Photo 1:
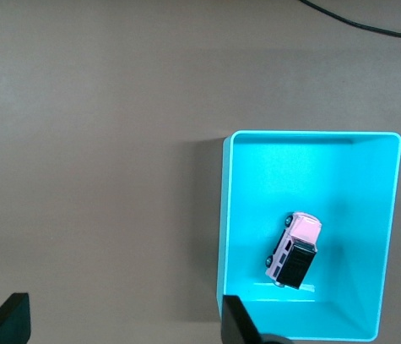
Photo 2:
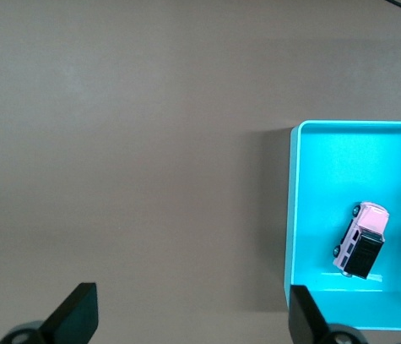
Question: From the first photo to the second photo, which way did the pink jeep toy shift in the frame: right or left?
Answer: right

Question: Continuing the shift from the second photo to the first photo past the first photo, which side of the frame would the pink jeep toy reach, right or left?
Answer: left

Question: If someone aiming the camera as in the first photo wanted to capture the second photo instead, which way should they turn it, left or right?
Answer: left

